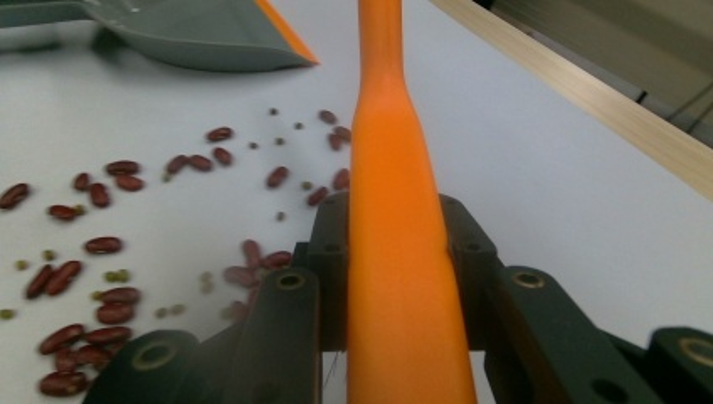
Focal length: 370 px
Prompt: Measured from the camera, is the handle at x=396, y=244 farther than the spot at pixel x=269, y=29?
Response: no

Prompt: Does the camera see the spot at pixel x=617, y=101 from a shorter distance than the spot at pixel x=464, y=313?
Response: no

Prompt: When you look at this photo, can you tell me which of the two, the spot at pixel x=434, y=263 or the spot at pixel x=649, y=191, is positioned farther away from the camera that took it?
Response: The farther one is the spot at pixel x=649, y=191.

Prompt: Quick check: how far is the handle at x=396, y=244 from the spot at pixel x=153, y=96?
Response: Best guess: 24.0 cm.

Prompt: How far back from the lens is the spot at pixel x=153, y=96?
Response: Its depth is about 24.9 cm.

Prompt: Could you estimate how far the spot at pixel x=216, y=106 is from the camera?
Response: Somewhere near 24.8 cm.

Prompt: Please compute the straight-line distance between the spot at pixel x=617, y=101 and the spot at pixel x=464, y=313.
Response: It comes to 36.0 cm.

